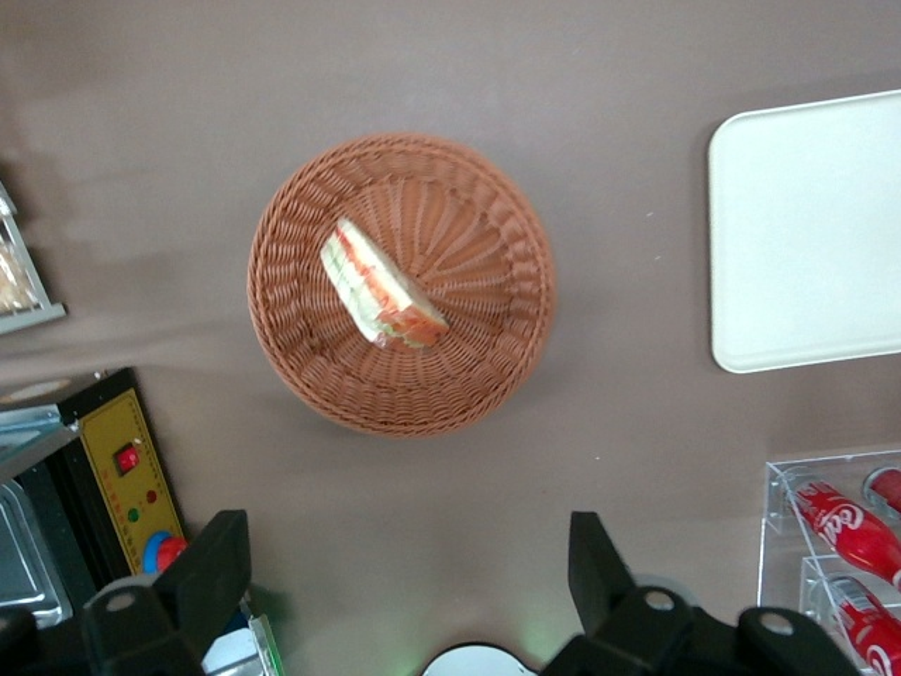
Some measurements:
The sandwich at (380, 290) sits 32.2 cm from the gripper's fingertips.
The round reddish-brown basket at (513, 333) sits 40.5 cm from the gripper's fingertips.
